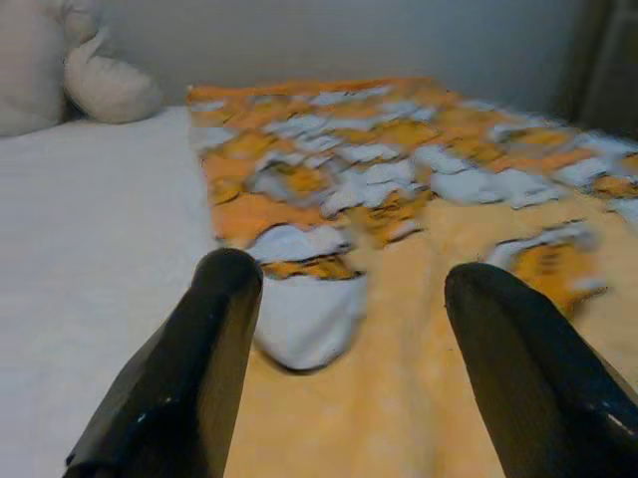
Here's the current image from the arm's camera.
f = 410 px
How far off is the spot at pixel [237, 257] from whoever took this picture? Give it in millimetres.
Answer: 100 mm
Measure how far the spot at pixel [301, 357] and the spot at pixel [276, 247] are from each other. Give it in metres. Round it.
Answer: 0.17 m
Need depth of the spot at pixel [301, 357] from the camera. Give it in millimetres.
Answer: 324 mm
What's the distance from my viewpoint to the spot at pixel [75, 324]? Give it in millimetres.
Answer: 402 mm
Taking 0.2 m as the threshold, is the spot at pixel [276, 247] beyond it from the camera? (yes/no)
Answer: Yes
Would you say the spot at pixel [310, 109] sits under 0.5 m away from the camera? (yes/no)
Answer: No
